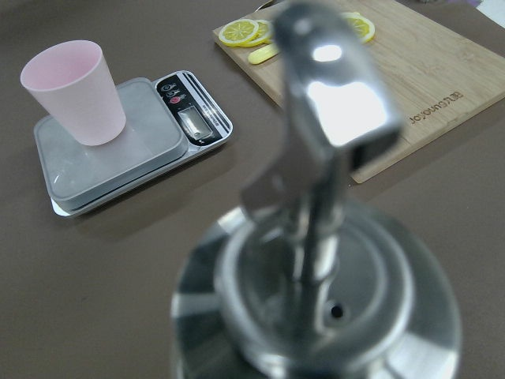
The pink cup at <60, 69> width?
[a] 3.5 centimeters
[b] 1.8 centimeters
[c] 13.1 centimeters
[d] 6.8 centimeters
d
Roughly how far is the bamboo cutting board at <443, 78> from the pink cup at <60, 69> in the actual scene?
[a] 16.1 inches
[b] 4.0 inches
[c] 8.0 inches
a
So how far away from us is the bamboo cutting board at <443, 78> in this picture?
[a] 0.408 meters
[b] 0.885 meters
a
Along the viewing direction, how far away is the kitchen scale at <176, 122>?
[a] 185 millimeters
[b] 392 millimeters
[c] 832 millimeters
b
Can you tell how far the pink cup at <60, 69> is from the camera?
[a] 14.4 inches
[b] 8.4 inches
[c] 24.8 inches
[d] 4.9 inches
a
